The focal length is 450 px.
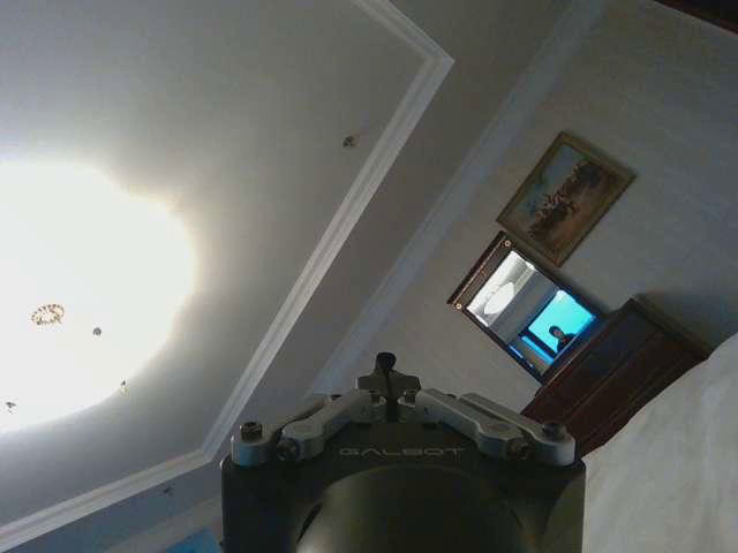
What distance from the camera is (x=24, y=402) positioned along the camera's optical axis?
2.347m

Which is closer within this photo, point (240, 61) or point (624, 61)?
point (240, 61)

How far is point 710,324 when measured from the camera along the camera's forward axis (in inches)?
111.38

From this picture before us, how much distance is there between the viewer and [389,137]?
9.684ft

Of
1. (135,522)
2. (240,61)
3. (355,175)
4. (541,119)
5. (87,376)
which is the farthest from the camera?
(135,522)

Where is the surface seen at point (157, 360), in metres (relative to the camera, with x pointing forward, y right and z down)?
(2.859, -1.309, 0.505)

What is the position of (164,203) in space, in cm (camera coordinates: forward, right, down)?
(215.8, -95.6, -37.1)

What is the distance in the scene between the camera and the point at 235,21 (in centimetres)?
183.2

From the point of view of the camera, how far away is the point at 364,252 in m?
3.552

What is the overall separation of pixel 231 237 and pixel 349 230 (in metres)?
0.877

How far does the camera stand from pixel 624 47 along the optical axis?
3047 millimetres

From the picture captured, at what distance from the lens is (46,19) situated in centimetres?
144.1

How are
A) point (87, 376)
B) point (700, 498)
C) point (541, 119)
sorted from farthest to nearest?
1. point (541, 119)
2. point (87, 376)
3. point (700, 498)

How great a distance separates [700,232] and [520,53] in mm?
1689

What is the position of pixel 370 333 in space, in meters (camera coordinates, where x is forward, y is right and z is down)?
(4.320, 0.066, 0.505)

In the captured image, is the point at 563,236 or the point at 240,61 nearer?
the point at 240,61

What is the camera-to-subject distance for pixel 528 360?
11.322 feet

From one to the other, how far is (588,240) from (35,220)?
3.252 metres

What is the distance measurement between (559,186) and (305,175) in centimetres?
189.2

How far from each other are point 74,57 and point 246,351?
7.836 ft

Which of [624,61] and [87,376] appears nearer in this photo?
[87,376]

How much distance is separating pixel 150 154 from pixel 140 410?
191.6cm

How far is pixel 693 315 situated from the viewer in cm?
287.9
